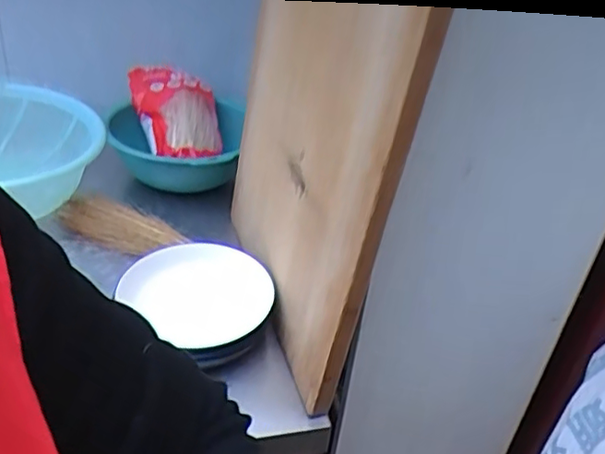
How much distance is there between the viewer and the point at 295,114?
805 mm

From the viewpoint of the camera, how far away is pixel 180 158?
103.7cm

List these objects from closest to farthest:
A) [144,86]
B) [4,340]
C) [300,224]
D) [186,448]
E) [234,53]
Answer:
[4,340], [186,448], [300,224], [234,53], [144,86]

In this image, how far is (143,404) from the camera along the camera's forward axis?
0.293 m

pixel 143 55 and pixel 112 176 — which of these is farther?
pixel 143 55

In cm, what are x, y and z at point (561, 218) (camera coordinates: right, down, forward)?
(29.9, -1.0, 69.9)

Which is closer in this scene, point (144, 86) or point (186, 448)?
point (186, 448)

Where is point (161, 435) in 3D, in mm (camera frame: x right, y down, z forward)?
(-68, 101, 295)

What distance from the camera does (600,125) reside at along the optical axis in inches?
20.48

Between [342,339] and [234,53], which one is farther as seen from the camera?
[234,53]

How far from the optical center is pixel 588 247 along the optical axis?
74.3 centimetres

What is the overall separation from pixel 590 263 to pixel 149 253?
0.626m

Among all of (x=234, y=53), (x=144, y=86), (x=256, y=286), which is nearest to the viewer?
(x=256, y=286)

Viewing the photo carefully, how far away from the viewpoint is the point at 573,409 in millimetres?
741

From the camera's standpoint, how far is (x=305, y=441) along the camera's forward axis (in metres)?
0.707

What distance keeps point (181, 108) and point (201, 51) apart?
0.117 metres

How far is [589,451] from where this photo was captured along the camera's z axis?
70.2cm

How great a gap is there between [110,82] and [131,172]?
0.337 meters

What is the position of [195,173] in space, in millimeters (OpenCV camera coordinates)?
(-179, -89, 1011)

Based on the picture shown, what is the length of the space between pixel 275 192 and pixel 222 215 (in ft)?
0.641

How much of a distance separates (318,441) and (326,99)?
0.399m

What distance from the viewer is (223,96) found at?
1188mm

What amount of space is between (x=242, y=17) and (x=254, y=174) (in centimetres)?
26.8
